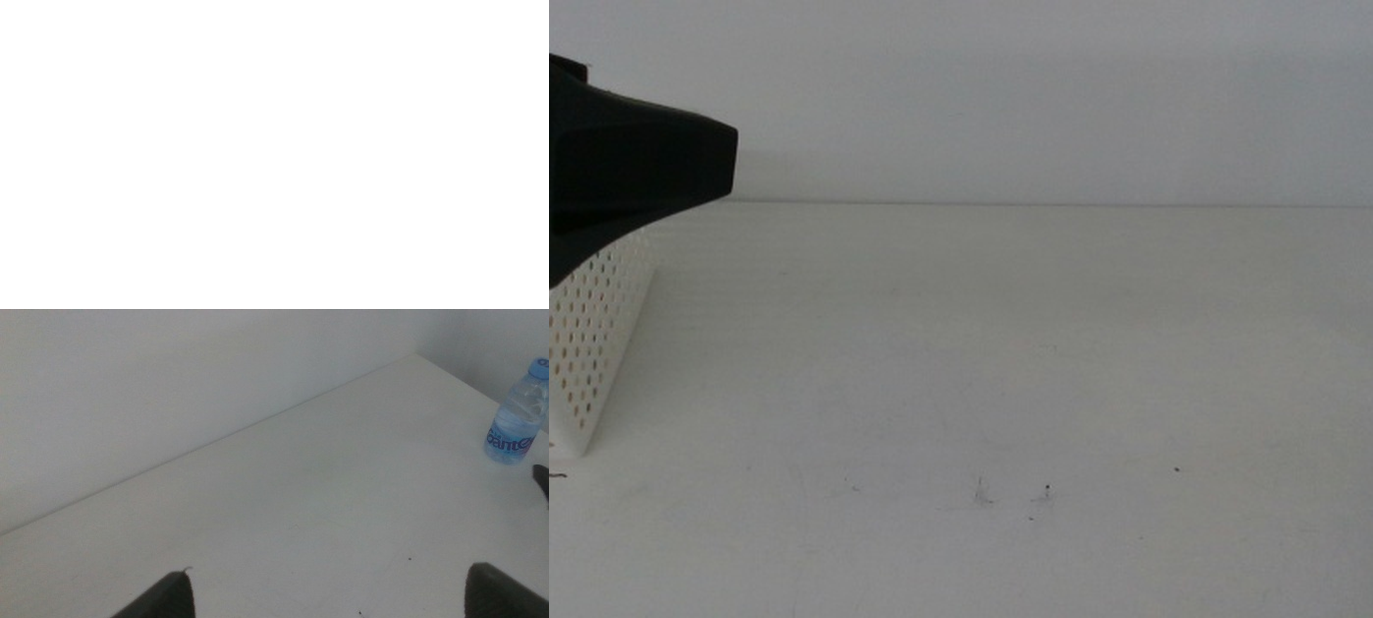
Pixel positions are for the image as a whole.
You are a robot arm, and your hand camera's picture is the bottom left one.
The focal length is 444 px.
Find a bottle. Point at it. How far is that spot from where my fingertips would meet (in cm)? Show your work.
Where the fingertips would meet: at (329, 602), depth: about 11.9 cm
Bottle: at (518, 411), depth: about 61.8 cm
Forward = object depth - fingertip depth = 61.8 - 11.9 = 49.9 cm
Right of the fingertips: about 27.8 cm
Down from the fingertips: about -13.4 cm
Straight-line distance = sqrt(forward^2 + right^2 + down^2) = sqrt(49.9^2 + 27.8^2 + (-13.4)^2) = 58.7 cm
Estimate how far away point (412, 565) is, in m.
0.571
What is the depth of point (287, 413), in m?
0.791
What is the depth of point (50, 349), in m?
0.485
